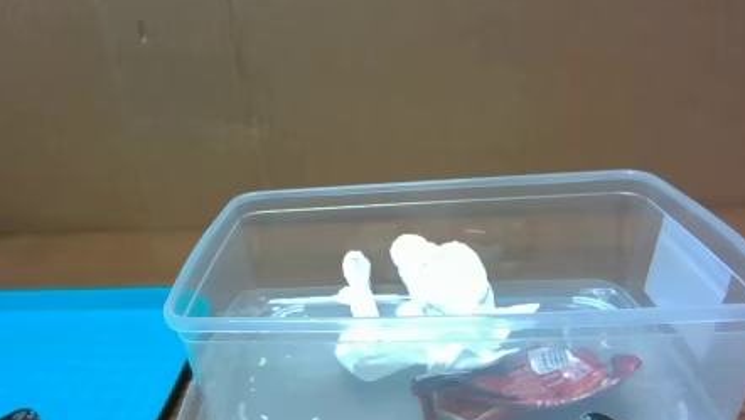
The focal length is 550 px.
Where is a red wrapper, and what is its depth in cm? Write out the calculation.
Location: (548, 376)
Edges: (423, 410), (630, 354)
Span in the image = √((630 − 423)² + (410 − 354)²) = 214 px
Physical span ≈ 10.6 cm
Distance = focal length × physical span / span in the image = 550 × 10.6 / 214 = 27.2 cm
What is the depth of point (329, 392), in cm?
30.2
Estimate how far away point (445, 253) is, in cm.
35.6
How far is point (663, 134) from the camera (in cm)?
54.6
